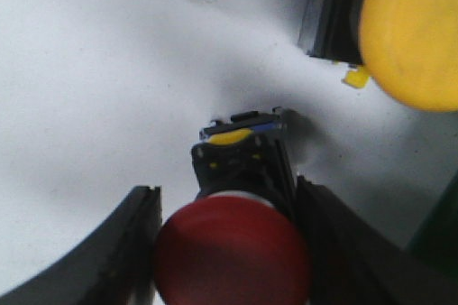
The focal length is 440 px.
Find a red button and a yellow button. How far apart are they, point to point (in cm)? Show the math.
Red button: pixel (233, 261), depth ≈ 10.3 cm
Yellow button: pixel (437, 25), depth ≈ 9.2 cm
Gap in the image plane ≈ 6.7 cm
Depth gap = 10.3 - 9.2 = 1.1 cm
Total distance = √(gap in the image plane² + depth gap²) = √(6.7² + 1.1²) = 6.8 cm
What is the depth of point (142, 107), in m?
0.172
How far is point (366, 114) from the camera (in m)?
0.177
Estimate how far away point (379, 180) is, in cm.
18.5
